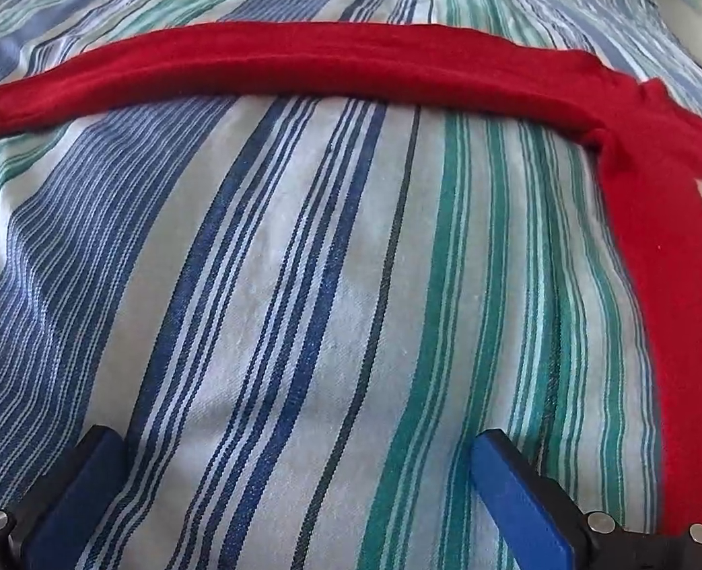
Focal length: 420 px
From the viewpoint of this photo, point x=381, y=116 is 15.4 centimeters away.
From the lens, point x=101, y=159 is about 11.7 centimeters away.
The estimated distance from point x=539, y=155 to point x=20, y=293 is 19.9 centimeters.
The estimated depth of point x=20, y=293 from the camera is 8.7 centimeters.
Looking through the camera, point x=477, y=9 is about 30.1 centimeters away.
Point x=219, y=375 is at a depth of 8.7 centimeters.
